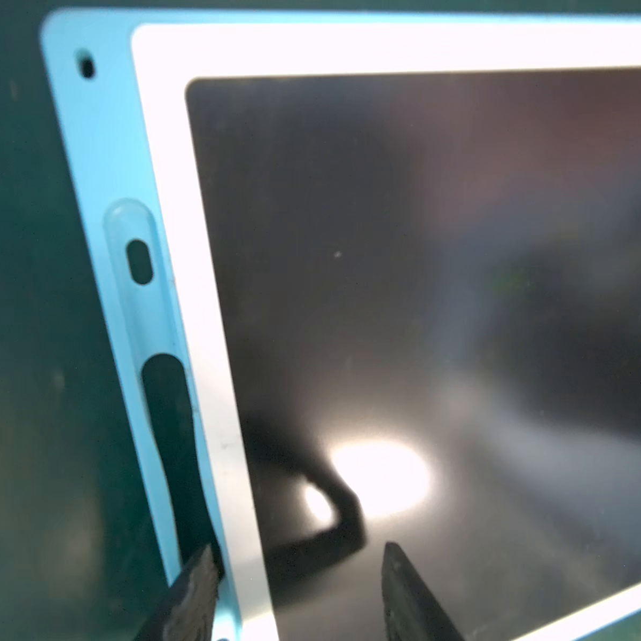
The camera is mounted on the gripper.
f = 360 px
1. which direction should the robot hand go, and how much, to face the blue-framed tablet straight on
A) left: 4.2 cm, down: 6.8 cm B) right: 4.2 cm, up: 6.8 cm C) right: 4.2 cm, down: 6.8 cm D) left: 4.2 cm, up: 6.8 cm
B) right: 4.2 cm, up: 6.8 cm
2. Along the tool's pointing axis, how far past the tip is the blue-framed tablet?
A) 7.0 cm B) 3.4 cm
B) 3.4 cm
